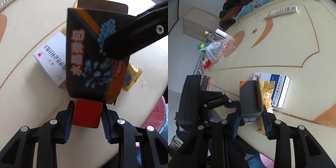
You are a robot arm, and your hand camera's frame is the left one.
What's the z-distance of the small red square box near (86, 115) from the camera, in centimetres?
9.9 cm
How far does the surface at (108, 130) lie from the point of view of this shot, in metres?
0.073 m
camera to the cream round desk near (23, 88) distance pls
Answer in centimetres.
13.4 cm
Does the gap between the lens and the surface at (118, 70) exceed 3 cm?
yes
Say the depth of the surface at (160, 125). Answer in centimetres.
30.7 cm
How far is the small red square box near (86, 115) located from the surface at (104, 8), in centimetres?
10.3 cm
